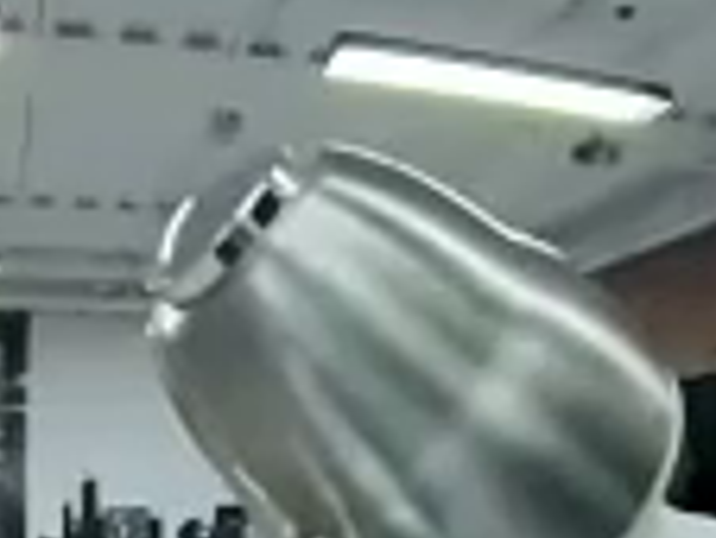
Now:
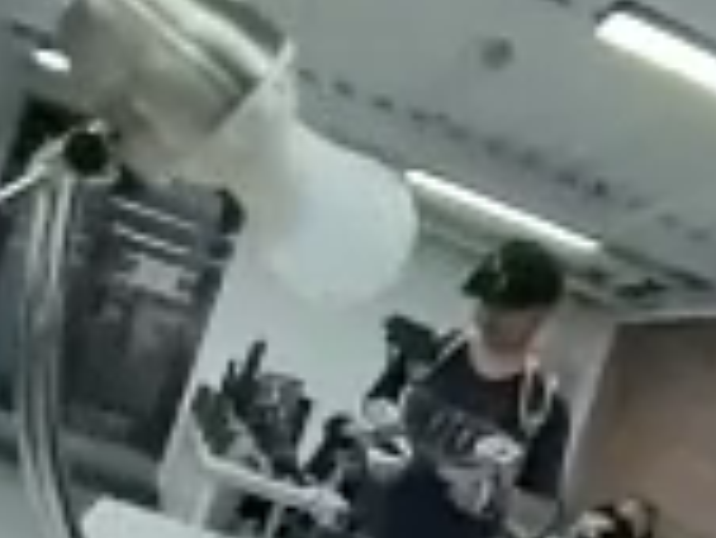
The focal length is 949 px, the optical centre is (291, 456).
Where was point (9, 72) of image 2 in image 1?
out of view
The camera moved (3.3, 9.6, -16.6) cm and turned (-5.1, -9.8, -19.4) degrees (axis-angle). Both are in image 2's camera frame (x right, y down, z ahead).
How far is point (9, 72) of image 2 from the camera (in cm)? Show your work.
In image 1: out of view, so can't triangulate
Depth by eye ~ 549.3 cm
